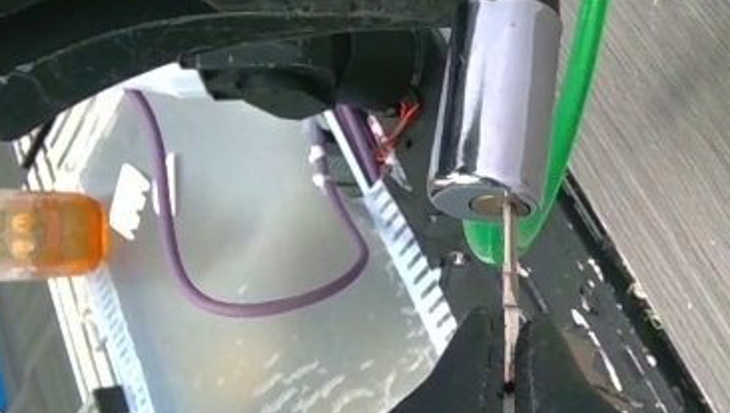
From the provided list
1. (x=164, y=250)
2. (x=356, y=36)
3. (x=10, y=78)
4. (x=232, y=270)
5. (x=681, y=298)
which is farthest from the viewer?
(x=164, y=250)

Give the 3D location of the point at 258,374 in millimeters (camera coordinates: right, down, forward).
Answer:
(-77, 126, 673)

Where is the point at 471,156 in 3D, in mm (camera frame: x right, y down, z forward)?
(19, -9, 152)

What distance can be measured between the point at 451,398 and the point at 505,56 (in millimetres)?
78

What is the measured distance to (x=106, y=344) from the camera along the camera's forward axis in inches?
34.34

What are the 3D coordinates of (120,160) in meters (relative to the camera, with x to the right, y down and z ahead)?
(-0.219, -0.042, 0.852)

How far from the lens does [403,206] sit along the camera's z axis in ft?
1.808

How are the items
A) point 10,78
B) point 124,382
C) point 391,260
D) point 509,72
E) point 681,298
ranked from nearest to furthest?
point 509,72 < point 10,78 < point 681,298 < point 391,260 < point 124,382

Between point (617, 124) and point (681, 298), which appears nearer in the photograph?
point (681, 298)

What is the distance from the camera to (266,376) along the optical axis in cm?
66.6

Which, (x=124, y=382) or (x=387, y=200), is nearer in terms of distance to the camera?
(x=387, y=200)

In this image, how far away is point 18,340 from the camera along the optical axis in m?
3.365

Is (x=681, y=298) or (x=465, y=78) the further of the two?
(x=681, y=298)

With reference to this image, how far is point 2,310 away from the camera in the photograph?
11.443ft

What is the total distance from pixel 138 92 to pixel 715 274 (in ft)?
1.932

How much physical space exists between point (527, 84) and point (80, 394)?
84.7 cm

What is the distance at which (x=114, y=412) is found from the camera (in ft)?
2.730

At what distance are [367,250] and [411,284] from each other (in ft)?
0.159

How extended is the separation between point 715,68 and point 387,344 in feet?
0.900

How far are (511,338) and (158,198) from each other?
2.275 ft

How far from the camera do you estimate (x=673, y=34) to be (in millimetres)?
407

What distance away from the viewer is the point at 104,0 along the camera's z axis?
0.181 m

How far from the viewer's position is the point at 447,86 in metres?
0.162
